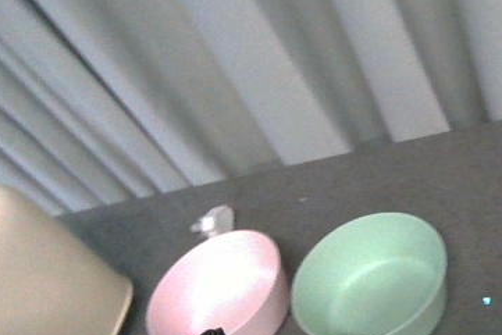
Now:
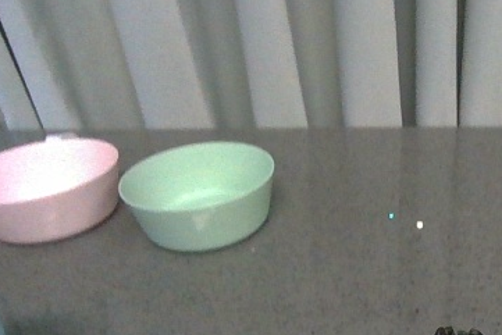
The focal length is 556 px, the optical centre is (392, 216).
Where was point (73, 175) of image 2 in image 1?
[239, 269]
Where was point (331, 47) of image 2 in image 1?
[459, 37]
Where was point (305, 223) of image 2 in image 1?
[489, 295]
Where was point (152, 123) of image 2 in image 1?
[287, 158]
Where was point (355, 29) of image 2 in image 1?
[486, 18]
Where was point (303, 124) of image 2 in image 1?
[444, 127]
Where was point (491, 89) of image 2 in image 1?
out of view
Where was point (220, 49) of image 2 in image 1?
[335, 68]
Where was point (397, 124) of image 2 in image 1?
out of view
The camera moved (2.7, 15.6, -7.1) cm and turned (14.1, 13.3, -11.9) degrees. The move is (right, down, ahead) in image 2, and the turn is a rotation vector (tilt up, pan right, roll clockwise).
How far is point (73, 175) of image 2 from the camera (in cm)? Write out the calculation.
Same point in image 1: (239, 269)
Lens distortion: small
Without the rotation = (239, 269) rotated by (-14.1, -13.3, 11.9) degrees = (51, 372)
Shift in y = 372 − 175 = 197 px
Pixels from centre = 372 − 216 = 156 px
Depth = (focal length × move down − pixels from centre × move ahead) / shift = (556 × 15.6 − 156 × (-7.1)) / 197 = (8673.6 − (-1107.6)) / 197 = 9781.2 / 197 = 49.7 cm
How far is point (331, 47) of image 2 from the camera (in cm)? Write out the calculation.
Same point in image 1: (459, 37)
Lens distortion: small
Without the rotation = (459, 37) rotated by (-14.1, -13.3, 11.9) degrees = (349, 183)
Shift in y = 183 − 47 = 136 px
Pixels from centre = 183 − 216 = -33 px
Depth = (focal length × move down − pixels from centre × move ahead) / shift = (556 × 15.6 − (-33) × (-7.1)) / 136 = (8673.6 − 234.3) / 136 = 8439.3 / 136 = 62.1 cm
